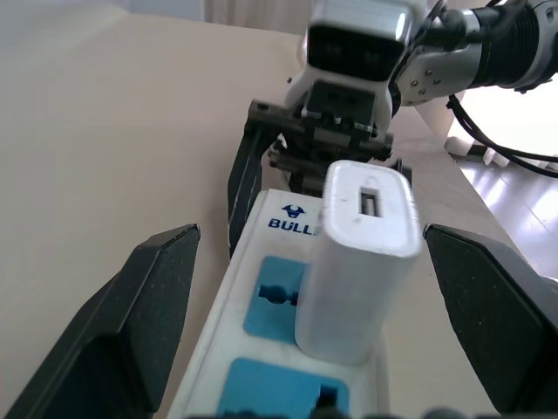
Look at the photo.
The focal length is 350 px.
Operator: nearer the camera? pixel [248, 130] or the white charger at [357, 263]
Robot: The white charger at [357, 263].
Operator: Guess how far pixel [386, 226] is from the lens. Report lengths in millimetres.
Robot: About 91 millimetres.
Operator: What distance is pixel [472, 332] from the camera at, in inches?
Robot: About 3.1 inches.
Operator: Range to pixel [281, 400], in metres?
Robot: About 0.103 metres.
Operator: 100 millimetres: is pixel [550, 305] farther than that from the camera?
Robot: No.
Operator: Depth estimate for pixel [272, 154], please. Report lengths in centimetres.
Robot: About 20.3 centimetres.
